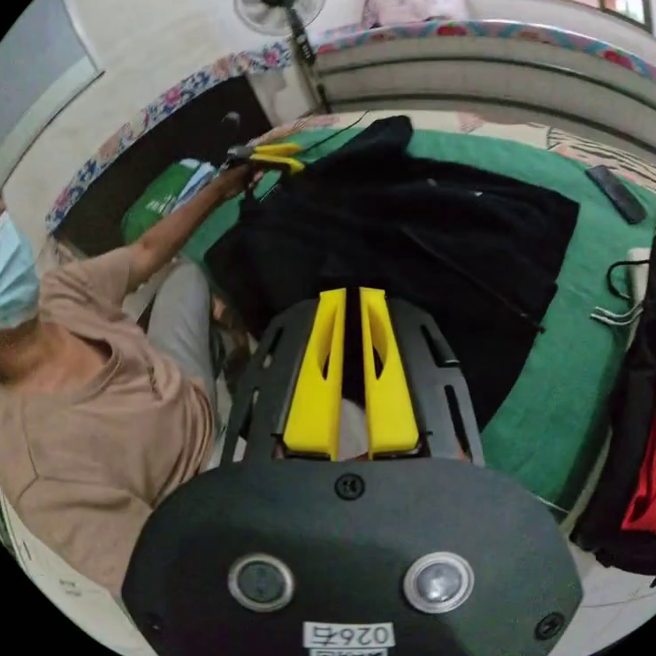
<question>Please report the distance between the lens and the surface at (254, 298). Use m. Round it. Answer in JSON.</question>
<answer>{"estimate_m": 0.51}</answer>
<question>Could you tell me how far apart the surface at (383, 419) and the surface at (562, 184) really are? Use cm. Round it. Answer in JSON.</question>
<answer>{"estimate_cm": 68}</answer>
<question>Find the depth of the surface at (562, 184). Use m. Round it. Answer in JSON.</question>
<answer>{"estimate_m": 0.34}</answer>
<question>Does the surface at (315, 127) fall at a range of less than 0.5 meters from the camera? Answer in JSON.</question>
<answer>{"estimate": false}</answer>
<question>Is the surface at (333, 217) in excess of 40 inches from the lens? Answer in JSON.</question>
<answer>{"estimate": false}</answer>
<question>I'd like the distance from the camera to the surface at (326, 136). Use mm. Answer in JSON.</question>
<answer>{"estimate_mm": 825}</answer>
